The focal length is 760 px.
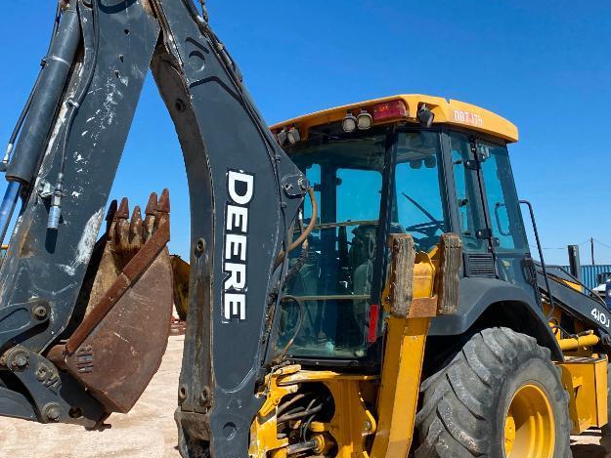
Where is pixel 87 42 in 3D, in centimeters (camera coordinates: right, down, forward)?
(-106, -91, 377)

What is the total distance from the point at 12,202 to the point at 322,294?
2160 mm

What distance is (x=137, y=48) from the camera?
392cm

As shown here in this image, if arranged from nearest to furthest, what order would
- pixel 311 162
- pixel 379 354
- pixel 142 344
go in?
pixel 142 344
pixel 379 354
pixel 311 162

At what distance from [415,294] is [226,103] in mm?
1505

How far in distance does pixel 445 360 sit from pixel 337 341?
27.2 inches

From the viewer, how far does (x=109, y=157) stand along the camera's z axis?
3.77 meters

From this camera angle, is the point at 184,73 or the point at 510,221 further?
the point at 510,221

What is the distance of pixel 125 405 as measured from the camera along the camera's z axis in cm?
377

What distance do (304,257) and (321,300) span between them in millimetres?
375

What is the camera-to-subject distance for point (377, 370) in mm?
4626

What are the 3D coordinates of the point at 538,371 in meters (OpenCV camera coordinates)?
(1.52, 0.93, 4.94)

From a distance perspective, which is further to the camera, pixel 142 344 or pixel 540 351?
pixel 540 351

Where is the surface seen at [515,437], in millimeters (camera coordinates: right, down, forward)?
(1426, 1418, 5145)

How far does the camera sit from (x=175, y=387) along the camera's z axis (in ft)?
42.5

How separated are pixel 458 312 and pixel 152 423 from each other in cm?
579

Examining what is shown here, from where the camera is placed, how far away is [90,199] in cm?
371

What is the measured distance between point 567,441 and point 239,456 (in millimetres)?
2399

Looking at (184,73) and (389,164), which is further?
(389,164)

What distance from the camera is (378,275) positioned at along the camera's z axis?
478 cm

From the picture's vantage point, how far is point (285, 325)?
204 inches

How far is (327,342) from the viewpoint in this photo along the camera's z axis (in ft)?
16.2

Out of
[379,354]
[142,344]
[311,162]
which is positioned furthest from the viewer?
[311,162]
